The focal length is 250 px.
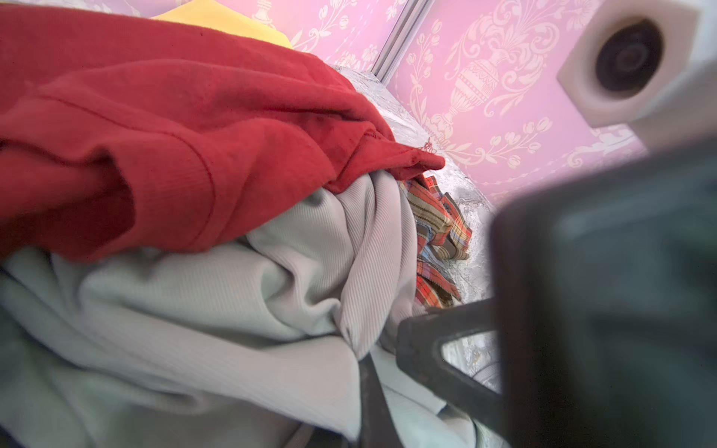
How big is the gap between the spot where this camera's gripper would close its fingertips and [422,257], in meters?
0.175

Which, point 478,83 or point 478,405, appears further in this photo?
point 478,83

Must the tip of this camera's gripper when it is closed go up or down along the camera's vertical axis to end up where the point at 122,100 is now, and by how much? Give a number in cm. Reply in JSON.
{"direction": "up", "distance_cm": 9.0}

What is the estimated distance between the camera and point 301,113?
14.5 centimetres

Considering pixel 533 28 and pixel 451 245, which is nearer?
pixel 451 245

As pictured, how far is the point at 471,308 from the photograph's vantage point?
0.090 metres

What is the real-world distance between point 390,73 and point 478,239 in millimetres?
457

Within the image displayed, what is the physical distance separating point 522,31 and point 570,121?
0.176 metres

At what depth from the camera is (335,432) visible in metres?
0.059

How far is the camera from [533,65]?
45.6cm

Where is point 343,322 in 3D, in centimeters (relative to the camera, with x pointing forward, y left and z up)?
(8.8, 0.4, -3.3)

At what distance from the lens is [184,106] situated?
10.1 cm

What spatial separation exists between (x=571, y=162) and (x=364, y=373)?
55.9 cm

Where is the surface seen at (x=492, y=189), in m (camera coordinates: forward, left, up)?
(0.551, -0.299, 0.062)

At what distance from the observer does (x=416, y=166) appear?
0.176 metres

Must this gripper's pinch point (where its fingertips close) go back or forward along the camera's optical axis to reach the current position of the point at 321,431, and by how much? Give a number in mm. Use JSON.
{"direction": "back", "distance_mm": 35}

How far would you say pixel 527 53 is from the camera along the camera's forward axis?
0.458 metres

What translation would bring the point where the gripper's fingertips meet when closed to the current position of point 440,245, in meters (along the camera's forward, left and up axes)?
(0.198, -0.099, 0.023)

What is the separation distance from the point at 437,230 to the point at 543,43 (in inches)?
17.32

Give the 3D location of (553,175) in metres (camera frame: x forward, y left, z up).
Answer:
(0.476, -0.375, 0.079)

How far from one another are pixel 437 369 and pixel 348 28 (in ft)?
1.903

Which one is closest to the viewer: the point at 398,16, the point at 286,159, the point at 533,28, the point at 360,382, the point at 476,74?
the point at 360,382

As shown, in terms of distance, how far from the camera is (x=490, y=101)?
1.686 ft

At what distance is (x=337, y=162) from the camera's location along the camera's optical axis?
14.6cm

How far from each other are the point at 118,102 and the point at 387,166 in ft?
0.403

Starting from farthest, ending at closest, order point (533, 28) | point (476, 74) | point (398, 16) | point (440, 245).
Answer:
1. point (398, 16)
2. point (476, 74)
3. point (533, 28)
4. point (440, 245)
